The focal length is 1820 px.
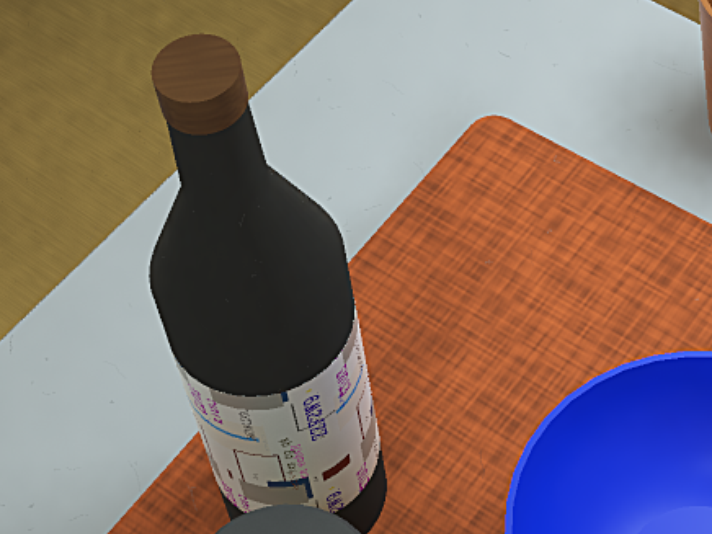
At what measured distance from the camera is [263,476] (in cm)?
76.4

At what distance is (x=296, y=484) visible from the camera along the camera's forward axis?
77.0cm

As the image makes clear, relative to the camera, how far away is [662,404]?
0.824 metres

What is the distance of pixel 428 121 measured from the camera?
973mm

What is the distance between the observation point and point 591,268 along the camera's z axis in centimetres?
90.8

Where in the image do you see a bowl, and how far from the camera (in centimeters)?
(709,511), 82.1 centimeters

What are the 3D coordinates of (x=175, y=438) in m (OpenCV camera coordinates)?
(-0.086, 0.082, 0.878)

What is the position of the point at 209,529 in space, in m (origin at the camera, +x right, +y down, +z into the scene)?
(-0.068, 0.122, 0.847)

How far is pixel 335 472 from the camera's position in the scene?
0.775 metres

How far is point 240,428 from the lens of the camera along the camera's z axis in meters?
0.733

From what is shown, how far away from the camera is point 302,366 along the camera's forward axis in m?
0.701

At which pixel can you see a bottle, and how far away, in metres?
(258,306), 0.671 metres
